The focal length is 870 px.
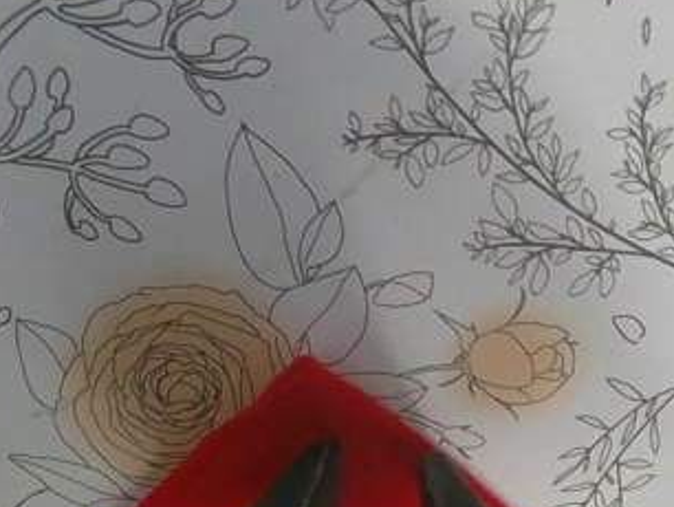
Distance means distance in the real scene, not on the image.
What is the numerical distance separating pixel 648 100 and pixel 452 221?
1.38 inches

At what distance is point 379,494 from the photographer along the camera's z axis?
0.151 m

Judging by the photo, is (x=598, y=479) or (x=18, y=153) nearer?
(x=18, y=153)

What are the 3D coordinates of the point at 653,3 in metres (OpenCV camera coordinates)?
(0.046, -0.036, 0.129)

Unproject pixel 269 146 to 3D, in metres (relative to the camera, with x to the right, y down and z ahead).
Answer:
(-0.010, -0.015, 0.131)

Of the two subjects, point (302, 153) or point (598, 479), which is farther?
point (598, 479)

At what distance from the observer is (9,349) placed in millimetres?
137

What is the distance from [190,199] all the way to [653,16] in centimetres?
7.4

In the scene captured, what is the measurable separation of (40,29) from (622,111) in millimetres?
85

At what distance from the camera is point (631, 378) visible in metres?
0.149

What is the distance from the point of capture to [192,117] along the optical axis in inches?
5.08

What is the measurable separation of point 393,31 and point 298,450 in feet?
0.228

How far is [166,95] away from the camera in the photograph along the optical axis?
12.8cm

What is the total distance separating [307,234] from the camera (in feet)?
0.446

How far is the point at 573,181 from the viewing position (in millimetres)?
137

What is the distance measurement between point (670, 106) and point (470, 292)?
4.2 cm

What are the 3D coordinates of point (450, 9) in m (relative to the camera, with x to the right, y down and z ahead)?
(0.016, -0.034, 0.127)

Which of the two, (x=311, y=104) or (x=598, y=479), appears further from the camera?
(x=598, y=479)

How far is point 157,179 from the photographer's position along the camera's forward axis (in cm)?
13.1

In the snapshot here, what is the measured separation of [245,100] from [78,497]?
7.3 cm

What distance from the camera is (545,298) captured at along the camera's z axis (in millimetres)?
143
